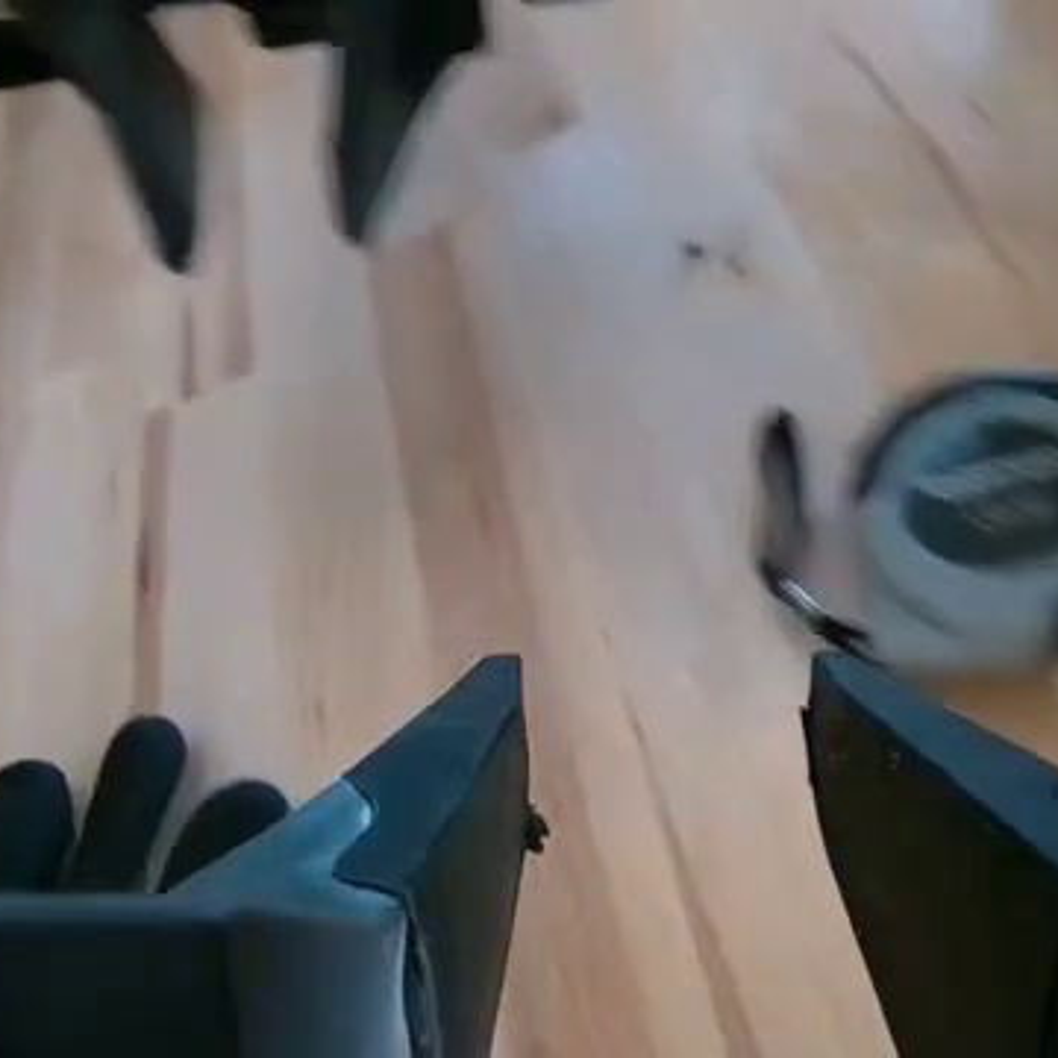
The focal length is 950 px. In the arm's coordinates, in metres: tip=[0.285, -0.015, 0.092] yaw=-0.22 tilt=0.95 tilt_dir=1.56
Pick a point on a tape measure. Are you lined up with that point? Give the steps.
Tape measure: pixel (1009, 512)
Going straight down, the gripper lands at: (781, 882)
Gap right in the picture ≈ 0.054 m
Gap up in the picture ≈ 0.058 m
Picture right, in the arm's axes = (cos(yaw), sin(yaw)) = (cos(-0.22), sin(-0.22)) = (0.976, -0.218)
Picture up, in the arm's axes = (-sin(yaw), cos(yaw)) = (0.218, 0.976)
Move = gap right × picture right + gap up × picture up = 0.054 × (0.976, -0.218) + 0.058 × (0.218, 0.976) = (0.065, 0.045) m
New position = tip + move = (0.285, -0.015) + (0.065, 0.045) = (0.350, 0.030) m
Length of the move = √(0.065² + 0.045²) = 0.079 m
Lined up (within 0.02 m)? 0.079 ≥ 0.02, so no
